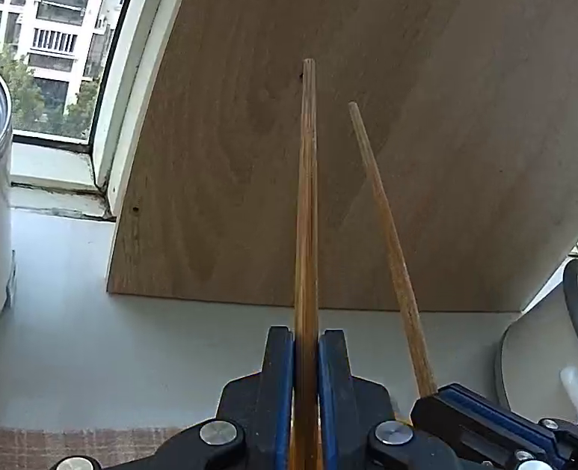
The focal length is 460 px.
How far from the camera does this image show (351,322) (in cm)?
44.7

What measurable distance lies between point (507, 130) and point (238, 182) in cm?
23.9

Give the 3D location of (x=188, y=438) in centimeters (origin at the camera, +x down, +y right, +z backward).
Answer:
(3.7, -1.9, -7.7)

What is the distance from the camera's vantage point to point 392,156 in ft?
1.138

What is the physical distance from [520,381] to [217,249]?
32.1 centimetres

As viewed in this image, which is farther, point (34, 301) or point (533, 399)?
point (533, 399)

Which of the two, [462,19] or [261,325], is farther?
[261,325]

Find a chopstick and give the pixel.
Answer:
(305, 233)

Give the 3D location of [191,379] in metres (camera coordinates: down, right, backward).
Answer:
(0.110, -0.074, -0.332)

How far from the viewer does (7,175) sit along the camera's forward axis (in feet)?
0.779

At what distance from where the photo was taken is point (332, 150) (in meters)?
0.327

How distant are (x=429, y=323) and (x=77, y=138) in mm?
419

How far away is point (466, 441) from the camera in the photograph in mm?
138

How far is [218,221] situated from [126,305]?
104 millimetres

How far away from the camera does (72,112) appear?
384 millimetres

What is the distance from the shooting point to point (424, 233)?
16.47 inches

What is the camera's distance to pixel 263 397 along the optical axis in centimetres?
9.1

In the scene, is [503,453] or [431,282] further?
[431,282]
